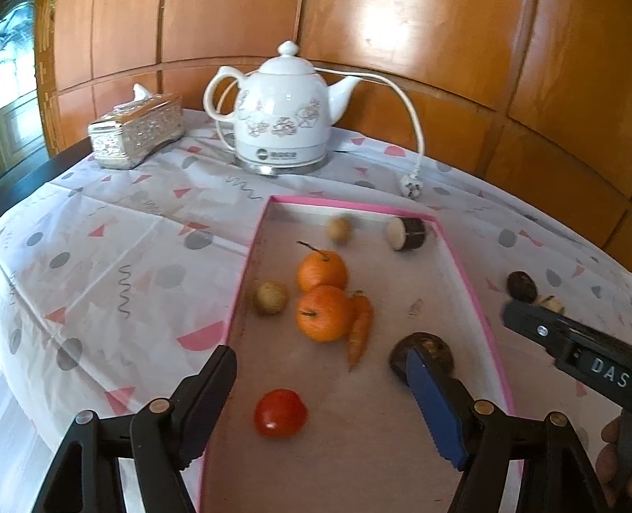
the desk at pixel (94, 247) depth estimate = 24.4 cm
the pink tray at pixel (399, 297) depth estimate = 23.4 cm
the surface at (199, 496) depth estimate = 8.7 cm
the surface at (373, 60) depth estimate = 39.1 cm
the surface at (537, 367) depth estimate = 19.2 cm
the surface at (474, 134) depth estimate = 40.8 cm
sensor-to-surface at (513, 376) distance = 18.3 cm
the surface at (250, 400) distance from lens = 15.5 cm
